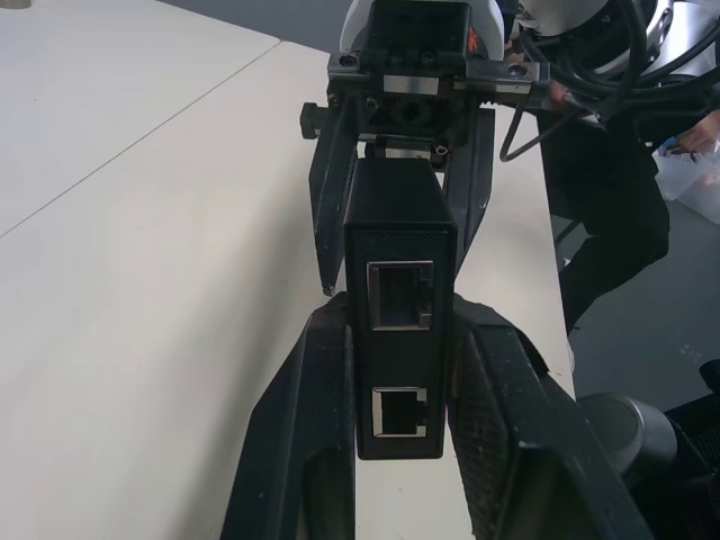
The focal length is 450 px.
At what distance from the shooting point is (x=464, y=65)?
14.3 centimetres

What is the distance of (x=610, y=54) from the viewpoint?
0.24 m

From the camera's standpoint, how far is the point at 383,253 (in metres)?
0.08

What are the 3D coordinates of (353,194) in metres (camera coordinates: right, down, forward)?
(-0.001, -0.016, 0.093)

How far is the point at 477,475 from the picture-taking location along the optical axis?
69 mm

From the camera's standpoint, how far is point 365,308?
8.2 cm

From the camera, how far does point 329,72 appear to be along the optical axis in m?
0.15

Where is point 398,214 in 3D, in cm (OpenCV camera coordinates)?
(0.7, -1.1, 8.2)

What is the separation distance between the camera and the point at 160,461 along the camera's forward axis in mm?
192

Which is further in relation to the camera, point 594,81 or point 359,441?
point 594,81

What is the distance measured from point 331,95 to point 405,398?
110 millimetres

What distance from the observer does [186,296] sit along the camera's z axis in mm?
258

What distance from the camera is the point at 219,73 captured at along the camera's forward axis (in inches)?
19.37

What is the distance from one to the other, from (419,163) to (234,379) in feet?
0.54

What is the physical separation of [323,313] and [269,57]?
1.856 ft

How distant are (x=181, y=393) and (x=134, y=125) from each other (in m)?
0.27

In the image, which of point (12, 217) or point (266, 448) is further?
point (12, 217)

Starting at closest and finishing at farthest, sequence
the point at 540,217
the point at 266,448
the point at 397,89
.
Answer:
the point at 266,448
the point at 397,89
the point at 540,217

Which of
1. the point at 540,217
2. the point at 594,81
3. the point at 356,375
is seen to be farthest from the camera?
the point at 540,217

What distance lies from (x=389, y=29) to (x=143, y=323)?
19.1cm

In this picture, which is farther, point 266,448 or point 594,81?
point 594,81

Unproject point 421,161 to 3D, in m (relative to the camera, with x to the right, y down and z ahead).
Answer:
(0.015, -0.027, 0.109)

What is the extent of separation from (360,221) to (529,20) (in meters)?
0.22
